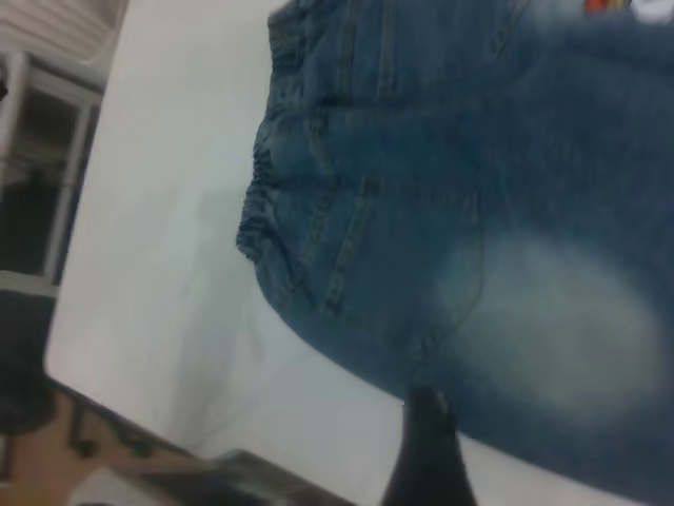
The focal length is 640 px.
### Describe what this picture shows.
A pair of blue denim pants with a gathered elastic waist lies on a white table, with dark gripper parts visible at the bottom edge.

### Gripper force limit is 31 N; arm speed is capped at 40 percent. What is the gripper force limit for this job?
31 N

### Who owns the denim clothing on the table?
Can't tell from the photo.

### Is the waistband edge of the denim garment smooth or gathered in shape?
It is gathered, with a wavy, bunched edge.

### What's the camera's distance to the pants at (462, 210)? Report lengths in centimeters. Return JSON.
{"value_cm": 42.2}

